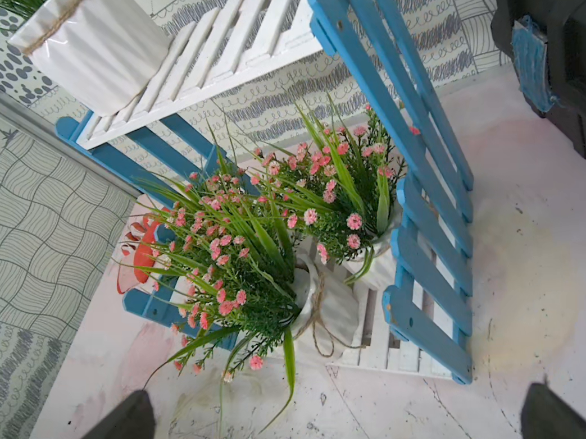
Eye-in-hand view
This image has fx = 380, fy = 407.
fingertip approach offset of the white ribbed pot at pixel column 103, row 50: 234 mm.
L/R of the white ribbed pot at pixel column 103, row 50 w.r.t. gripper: Left.
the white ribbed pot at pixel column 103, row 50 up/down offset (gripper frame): 52 mm up.
